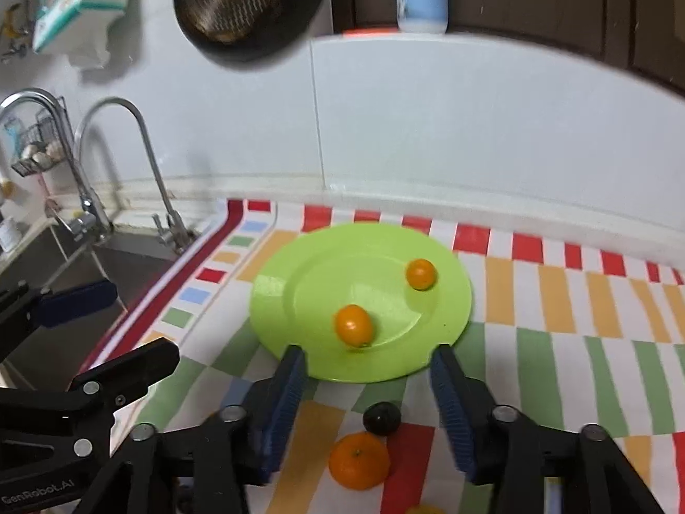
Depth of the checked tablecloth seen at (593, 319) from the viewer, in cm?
~28.2 cm
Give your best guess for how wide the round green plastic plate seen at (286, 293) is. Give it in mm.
~215 mm
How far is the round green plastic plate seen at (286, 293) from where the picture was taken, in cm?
~32.0 cm
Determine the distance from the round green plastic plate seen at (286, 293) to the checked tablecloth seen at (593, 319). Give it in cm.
~33.0 cm
